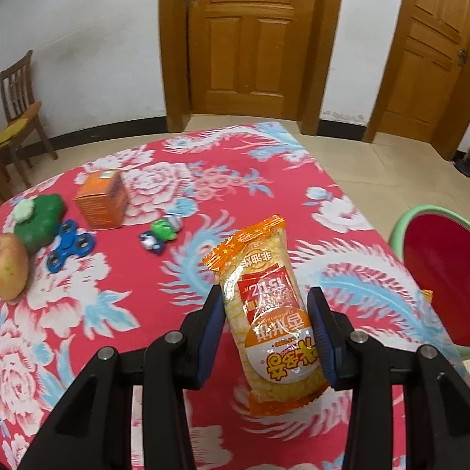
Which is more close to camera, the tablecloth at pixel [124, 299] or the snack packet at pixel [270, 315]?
snack packet
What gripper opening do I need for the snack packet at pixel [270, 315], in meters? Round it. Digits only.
0.04
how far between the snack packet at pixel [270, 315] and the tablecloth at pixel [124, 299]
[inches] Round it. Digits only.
6
